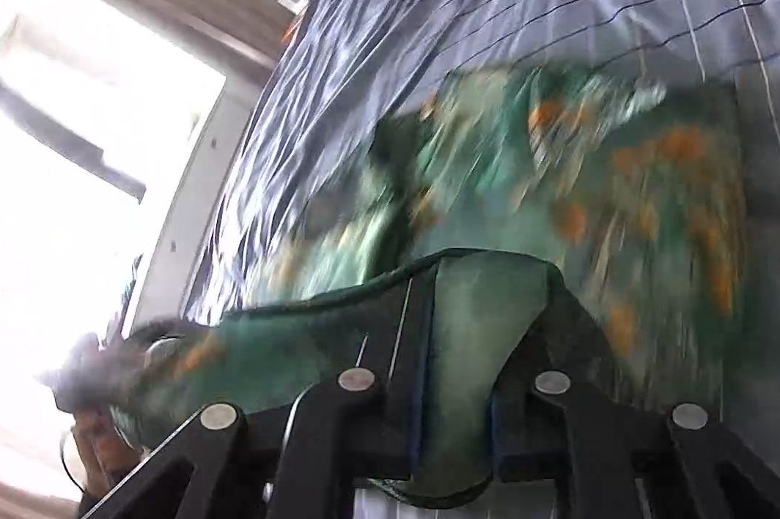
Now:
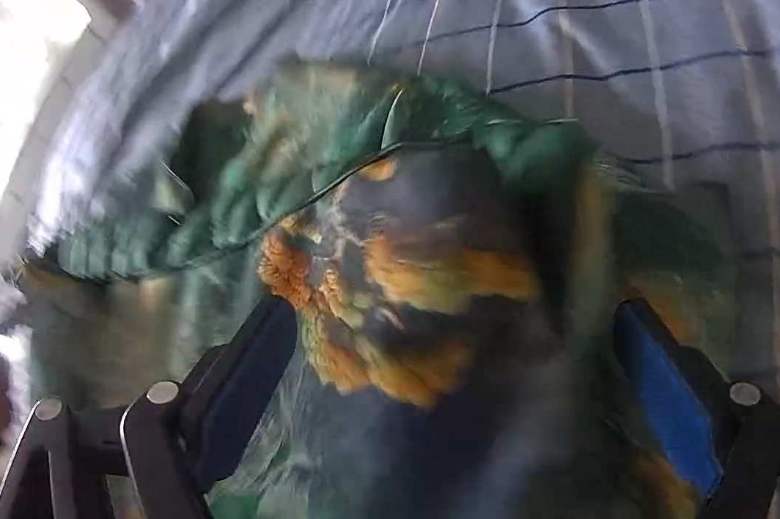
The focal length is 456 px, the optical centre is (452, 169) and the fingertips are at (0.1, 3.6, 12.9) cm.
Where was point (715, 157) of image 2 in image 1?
[730, 72]
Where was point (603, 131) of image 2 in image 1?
[664, 75]
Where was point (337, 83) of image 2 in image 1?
[494, 80]
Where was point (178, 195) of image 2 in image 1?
[378, 182]
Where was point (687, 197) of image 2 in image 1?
[705, 93]
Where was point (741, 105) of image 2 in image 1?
[745, 38]
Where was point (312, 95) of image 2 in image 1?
[477, 91]
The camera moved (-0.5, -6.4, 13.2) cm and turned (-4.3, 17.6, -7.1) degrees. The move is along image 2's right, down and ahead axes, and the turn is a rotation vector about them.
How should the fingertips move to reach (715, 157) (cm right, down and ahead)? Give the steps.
Same point in image 1: (730, 72)
Lens distortion: too large to triangulate
Estimated depth ≈ 18.0 cm
Right of the camera ≈ 11.8 cm
Down from the camera ≈ -0.5 cm
From the fingertips = (right, down, depth) − fingertips = (11.8, -0.5, 18.0) − (0.1, 3.6, 12.9) = (11.7, -4.1, 5.1) cm
Between the fingers? no
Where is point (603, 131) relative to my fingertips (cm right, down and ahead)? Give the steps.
Same point in image 1: (664, 75)
Lens distortion: too large to triangulate
Estimated depth ≈ 21.4 cm
Right of the camera ≈ 7.4 cm
Down from the camera ≈ -1.8 cm
From the fingertips = (right, down, depth) − fingertips = (7.4, -1.8, 21.4) − (0.1, 3.6, 12.9) = (7.3, -5.4, 8.5) cm
Between the fingers? no
